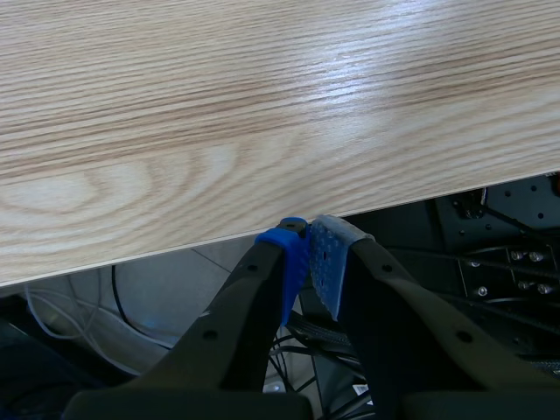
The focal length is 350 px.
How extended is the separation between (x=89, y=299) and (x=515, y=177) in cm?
92.2

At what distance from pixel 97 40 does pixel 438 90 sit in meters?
0.13

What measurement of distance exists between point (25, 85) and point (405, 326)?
0.15 meters

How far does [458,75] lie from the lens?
0.448ft

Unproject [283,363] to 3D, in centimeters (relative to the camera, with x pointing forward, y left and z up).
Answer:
(81.2, -0.3, -34.7)

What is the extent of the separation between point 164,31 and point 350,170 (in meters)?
0.09

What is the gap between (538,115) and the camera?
0.14 metres

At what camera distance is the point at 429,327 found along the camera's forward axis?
0.220 ft

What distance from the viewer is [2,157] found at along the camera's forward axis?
12.4 centimetres

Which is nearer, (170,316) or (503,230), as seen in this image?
(503,230)

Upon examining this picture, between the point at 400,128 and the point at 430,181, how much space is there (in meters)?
0.02

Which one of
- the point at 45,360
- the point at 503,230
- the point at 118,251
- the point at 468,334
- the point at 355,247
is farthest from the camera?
the point at 45,360

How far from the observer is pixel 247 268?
90 mm

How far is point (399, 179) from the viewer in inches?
5.20

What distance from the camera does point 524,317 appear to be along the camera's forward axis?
0.33m

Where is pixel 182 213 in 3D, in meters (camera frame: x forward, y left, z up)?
(0.127, 0.037, 0.001)

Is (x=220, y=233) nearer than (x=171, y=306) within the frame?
Yes

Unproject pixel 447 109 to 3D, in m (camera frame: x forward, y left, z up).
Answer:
(0.135, -0.065, 0.043)

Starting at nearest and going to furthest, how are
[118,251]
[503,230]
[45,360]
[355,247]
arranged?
[355,247] < [118,251] < [503,230] < [45,360]

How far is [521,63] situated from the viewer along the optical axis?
0.14 m

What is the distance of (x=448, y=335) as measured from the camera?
0.214 ft

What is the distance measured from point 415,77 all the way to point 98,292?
2.932ft
